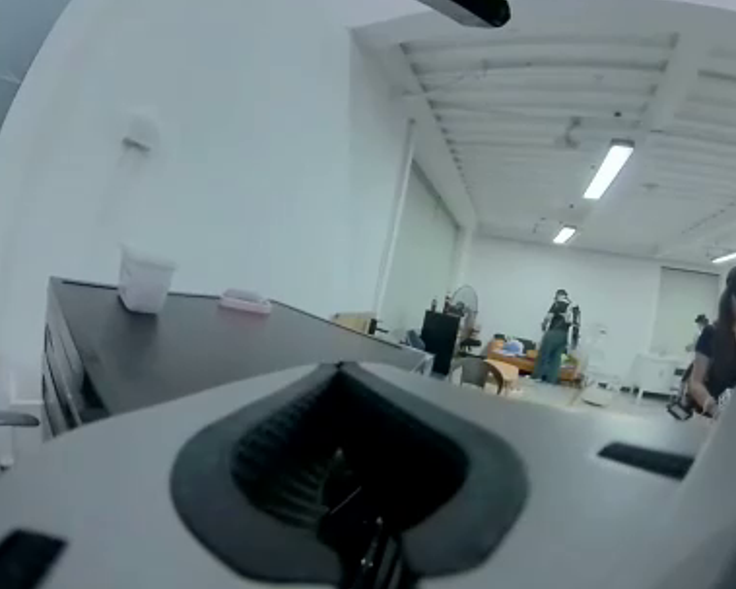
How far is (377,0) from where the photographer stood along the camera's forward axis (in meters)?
1.061

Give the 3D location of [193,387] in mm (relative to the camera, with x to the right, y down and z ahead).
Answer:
(-157, 93, 247)

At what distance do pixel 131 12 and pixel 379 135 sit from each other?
152.5 centimetres

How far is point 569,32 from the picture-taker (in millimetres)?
1028

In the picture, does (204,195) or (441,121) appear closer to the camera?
(204,195)

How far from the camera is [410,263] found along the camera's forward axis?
3186 millimetres

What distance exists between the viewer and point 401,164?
2.104 meters

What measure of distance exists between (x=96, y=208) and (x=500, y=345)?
557.7 centimetres

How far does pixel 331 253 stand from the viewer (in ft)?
5.126

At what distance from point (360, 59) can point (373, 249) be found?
4.028ft

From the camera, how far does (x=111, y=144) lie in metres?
0.522

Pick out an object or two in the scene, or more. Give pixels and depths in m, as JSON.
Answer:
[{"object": "dark bench", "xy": [218, 360], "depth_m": 0.327}]

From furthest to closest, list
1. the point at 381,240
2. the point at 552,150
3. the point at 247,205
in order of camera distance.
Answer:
1. the point at 552,150
2. the point at 381,240
3. the point at 247,205

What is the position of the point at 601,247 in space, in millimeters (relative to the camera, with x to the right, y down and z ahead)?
(4158, -616, 4553)

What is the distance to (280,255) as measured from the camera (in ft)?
4.018

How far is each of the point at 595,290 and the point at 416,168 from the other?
165.33 inches

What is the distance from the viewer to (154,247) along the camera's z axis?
732 millimetres

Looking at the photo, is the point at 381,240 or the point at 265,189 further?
the point at 381,240
